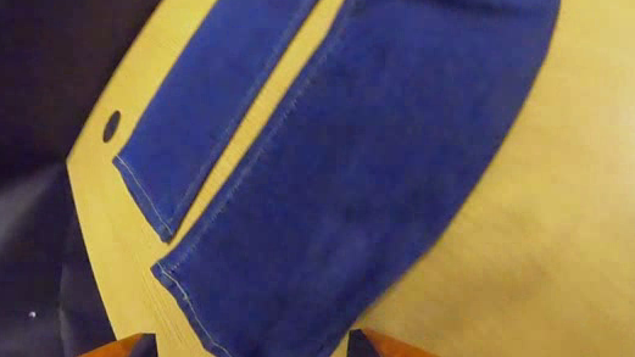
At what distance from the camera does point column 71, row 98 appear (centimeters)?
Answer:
55.1 cm
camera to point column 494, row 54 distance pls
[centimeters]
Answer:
21.0 cm
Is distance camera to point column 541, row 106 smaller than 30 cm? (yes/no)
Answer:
yes
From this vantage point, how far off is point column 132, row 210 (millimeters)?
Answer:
401 mm
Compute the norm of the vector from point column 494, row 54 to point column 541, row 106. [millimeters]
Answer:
49 mm
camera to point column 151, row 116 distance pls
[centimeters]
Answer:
43.9 cm
